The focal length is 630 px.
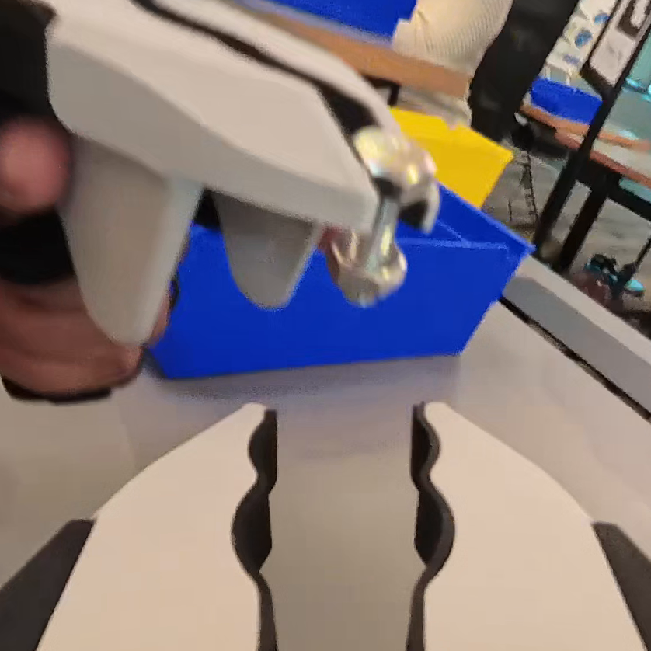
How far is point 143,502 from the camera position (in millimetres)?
94

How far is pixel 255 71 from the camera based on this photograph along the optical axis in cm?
11.2

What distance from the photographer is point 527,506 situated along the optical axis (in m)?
0.092

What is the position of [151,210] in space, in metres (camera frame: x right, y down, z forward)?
(-0.031, -0.019, 0.122)

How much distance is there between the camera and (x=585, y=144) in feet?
4.287

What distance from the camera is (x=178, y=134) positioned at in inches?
4.22

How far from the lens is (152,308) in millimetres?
132

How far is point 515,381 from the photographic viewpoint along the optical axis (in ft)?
1.719

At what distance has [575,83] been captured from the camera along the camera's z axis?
3420mm

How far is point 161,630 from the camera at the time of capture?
7.0 cm
